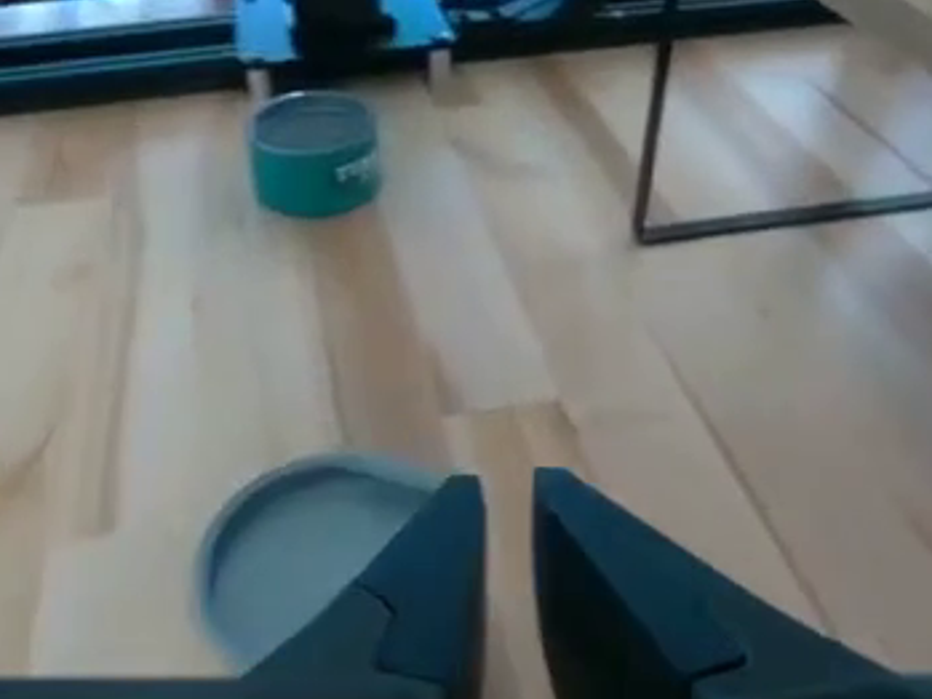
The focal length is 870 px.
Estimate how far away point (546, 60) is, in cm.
53.6
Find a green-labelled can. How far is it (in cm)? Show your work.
Pixel: (316, 126)
Edges: (251, 160), (376, 148)
Size in the image = √((376 − 251)² + (160 − 148)²) = 126 px
Actual size ≈ 5.8 cm
Depth = focal length × actual size ÷ size in the image = 870 × 5.8 ÷ 126 = 40.0 cm
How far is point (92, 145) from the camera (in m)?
0.467
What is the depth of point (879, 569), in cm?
25.9
